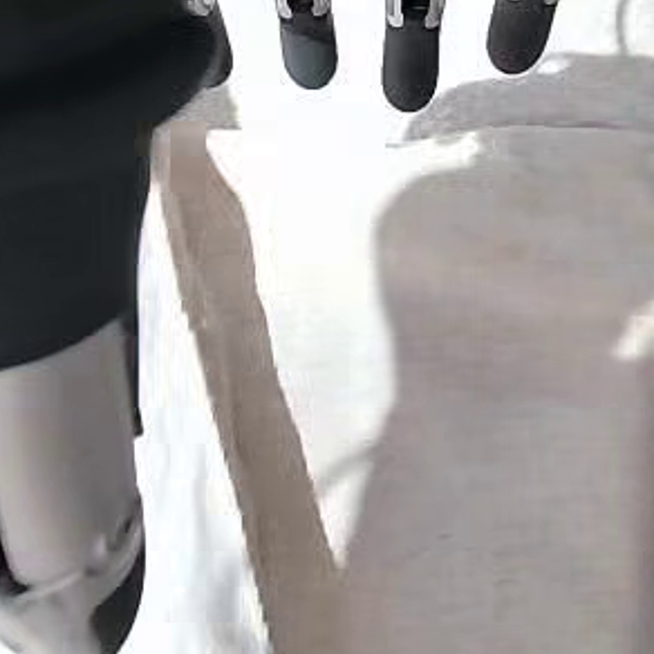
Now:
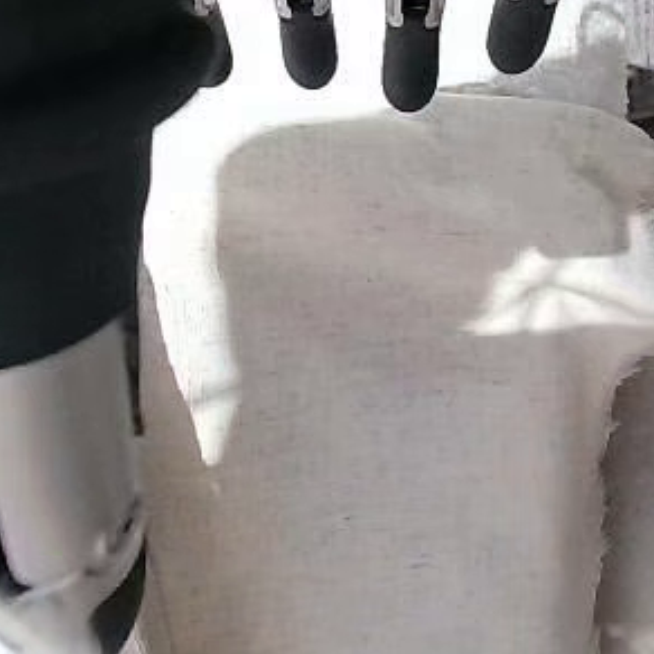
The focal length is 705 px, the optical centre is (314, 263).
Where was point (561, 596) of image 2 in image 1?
[640, 615]
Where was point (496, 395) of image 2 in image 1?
[578, 417]
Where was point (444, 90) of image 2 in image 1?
[531, 123]
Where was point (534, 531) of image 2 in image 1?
[614, 551]
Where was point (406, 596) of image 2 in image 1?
[488, 611]
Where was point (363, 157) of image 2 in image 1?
[454, 190]
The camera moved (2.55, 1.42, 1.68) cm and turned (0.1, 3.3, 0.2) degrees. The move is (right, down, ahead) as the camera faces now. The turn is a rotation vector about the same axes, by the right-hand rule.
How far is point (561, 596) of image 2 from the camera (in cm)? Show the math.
In image 1: (640, 615)
Lens distortion: small
Corrected for the turn = (640, 615) rotated by (-0.1, -3.3, -0.2) degrees = (593, 607)
Parallax in x = 593 - 561 = 32 px
Pixels from centre = 593 - 314 = 279 px
Depth = (focal length * move right - pixels from centre * move ahead) / parallax = (705 * 2.55 - 279 * 1.68) / 32 = (1797.75 - 468.72) / 32 = 1329.03 / 32 = 41.5 cm
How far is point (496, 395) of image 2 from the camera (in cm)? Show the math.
In image 1: (578, 417)
Lens distortion: small
Corrected for the turn = (578, 417) rotated by (-0.1, -3.3, -0.2) degrees = (533, 414)
Parallax in x = 533 - 496 = 37 px
Pixels from centre = 533 - 314 = 219 px
Depth = (focal length * move right - pixels from centre * move ahead) / parallax = (705 * 2.55 - 219 * 1.68) / 37 = (1797.75 - 367.92) / 37 = 1429.83 / 37 = 38.6 cm
